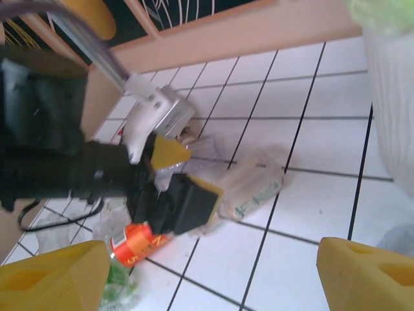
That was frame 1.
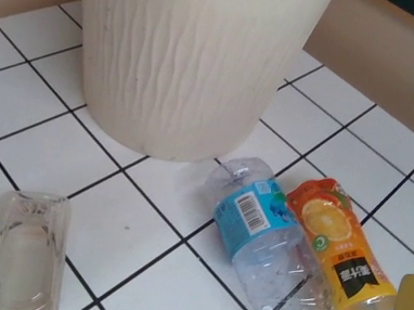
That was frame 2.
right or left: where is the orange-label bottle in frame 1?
left

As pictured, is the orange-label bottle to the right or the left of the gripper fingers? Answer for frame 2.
right

